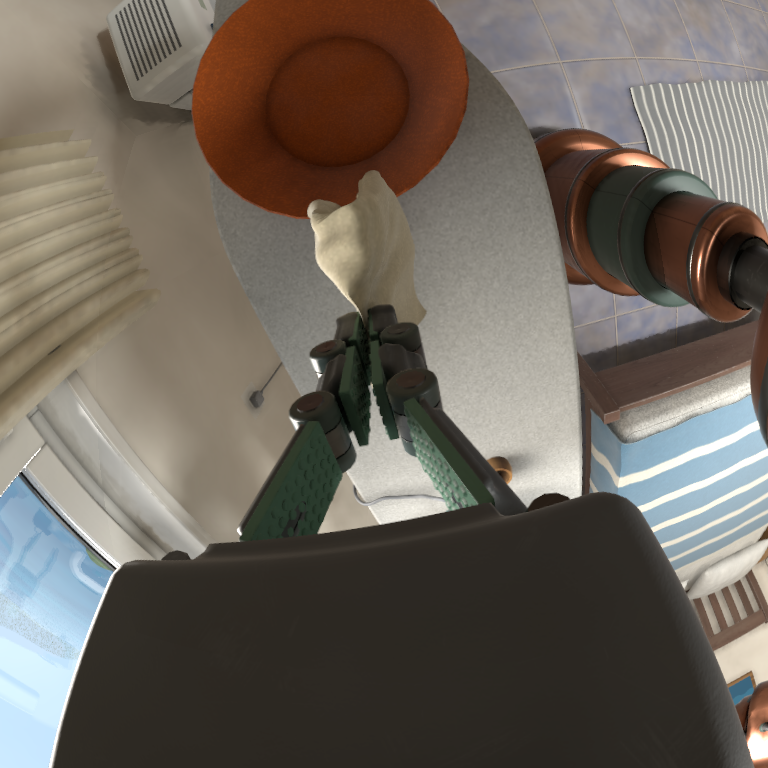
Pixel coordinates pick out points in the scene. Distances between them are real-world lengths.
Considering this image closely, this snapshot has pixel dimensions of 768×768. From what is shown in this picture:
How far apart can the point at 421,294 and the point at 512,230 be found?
0.417 ft

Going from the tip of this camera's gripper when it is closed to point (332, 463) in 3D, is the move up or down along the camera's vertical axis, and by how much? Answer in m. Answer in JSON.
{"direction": "down", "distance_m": 0.042}

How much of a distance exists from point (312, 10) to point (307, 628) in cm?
42.3

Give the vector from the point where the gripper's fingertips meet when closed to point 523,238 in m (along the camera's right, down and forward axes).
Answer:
(0.160, -0.143, 0.193)

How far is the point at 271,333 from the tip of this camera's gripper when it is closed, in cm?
31.4

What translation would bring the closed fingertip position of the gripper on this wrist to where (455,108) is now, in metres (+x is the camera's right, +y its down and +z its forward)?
(0.066, -0.214, 0.074)

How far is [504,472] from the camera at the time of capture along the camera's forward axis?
0.544 metres

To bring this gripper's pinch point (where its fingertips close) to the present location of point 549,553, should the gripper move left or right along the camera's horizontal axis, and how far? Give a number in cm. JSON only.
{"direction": "right", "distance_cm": 2.6}

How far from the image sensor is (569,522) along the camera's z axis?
40mm

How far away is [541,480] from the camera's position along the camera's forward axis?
1.828 feet

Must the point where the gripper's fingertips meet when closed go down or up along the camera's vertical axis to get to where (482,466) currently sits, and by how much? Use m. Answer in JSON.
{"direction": "down", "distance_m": 0.037}

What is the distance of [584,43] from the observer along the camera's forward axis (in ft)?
2.379

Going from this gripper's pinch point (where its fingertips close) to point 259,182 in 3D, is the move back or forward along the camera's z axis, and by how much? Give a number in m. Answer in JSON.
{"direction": "forward", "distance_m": 0.130}

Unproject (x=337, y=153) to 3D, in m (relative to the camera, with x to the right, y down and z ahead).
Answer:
(-0.048, -0.237, 0.324)

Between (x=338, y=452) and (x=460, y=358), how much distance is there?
0.354 m

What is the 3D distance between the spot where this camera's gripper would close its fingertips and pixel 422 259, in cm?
25.2

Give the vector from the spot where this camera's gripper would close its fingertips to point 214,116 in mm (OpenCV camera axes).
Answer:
(-156, -238, 89)

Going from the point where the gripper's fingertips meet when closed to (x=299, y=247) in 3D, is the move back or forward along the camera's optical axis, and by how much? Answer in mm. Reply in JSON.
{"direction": "forward", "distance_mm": 218}

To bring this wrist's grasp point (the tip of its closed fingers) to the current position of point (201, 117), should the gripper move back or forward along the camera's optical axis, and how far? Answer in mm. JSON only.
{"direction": "forward", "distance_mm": 80}

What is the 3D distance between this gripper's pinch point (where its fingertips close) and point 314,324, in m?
0.285
